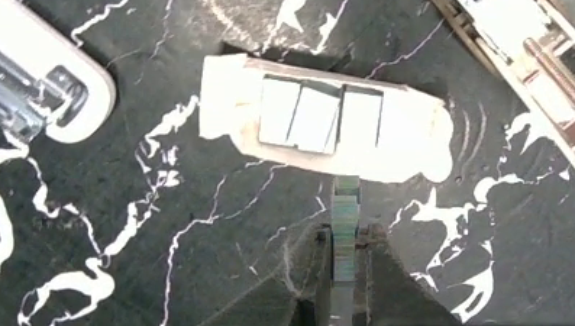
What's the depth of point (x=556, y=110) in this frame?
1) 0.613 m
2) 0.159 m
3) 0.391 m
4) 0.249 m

2

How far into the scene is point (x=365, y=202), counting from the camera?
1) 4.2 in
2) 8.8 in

2

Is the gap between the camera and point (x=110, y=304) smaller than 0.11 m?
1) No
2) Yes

1

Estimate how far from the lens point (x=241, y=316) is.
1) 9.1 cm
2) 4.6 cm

1

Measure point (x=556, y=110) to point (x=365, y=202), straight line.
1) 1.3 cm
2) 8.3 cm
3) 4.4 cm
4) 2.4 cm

2

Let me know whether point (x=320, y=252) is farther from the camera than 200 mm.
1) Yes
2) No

2

